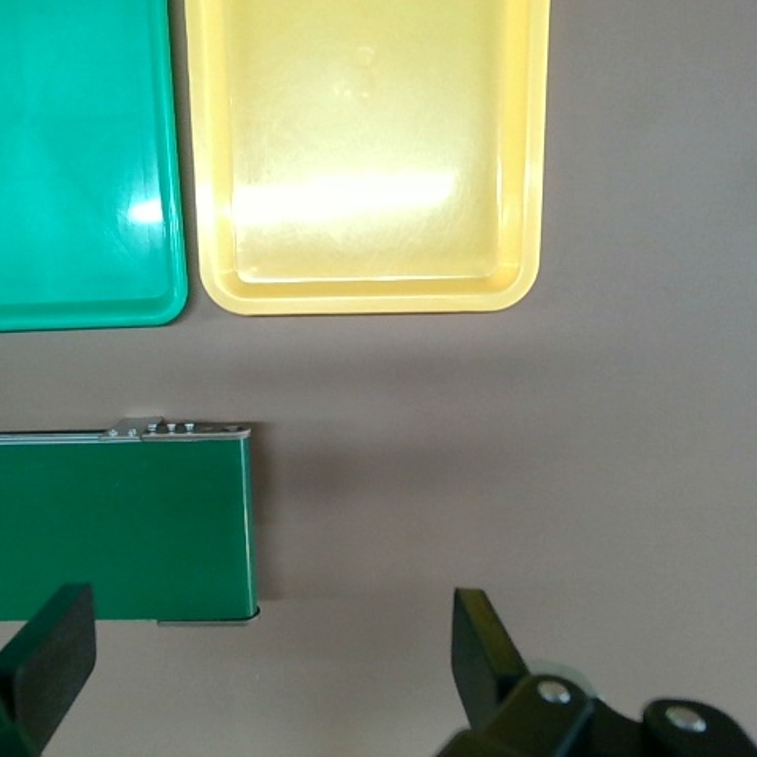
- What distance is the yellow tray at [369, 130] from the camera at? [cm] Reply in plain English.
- Maybe 48.2 cm.
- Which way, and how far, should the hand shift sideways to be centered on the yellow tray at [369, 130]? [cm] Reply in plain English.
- About 5.4 cm right.
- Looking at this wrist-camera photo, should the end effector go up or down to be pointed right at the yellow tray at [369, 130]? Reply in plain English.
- Go up.
